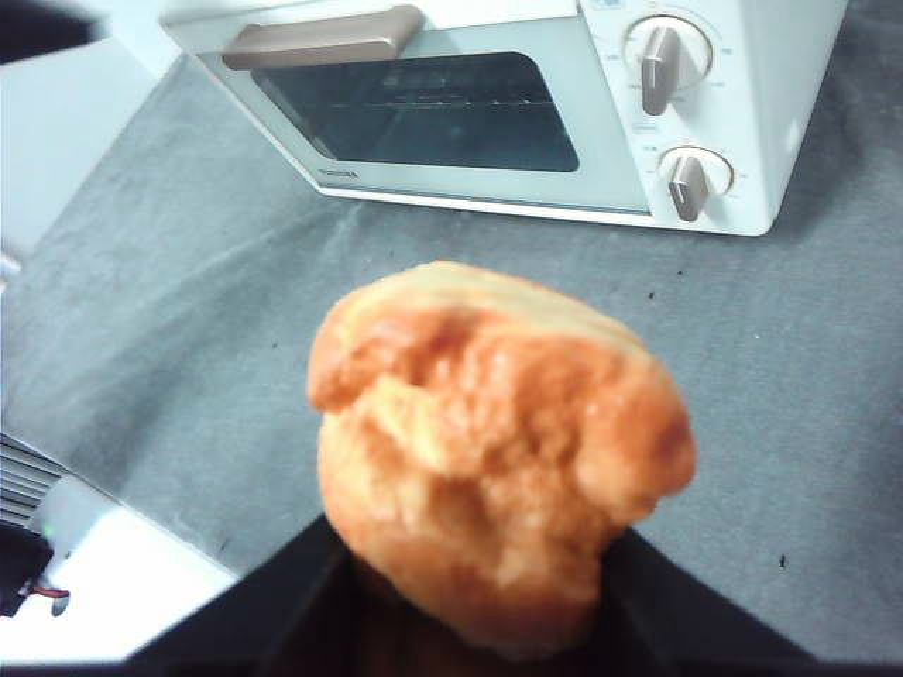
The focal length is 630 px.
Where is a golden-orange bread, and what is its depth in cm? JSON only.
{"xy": [494, 452], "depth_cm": 7.7}
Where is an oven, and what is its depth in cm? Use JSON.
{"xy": [565, 99], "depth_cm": 32.1}
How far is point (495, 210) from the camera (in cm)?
45.4
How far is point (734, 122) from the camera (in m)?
0.284
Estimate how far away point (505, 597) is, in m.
0.075
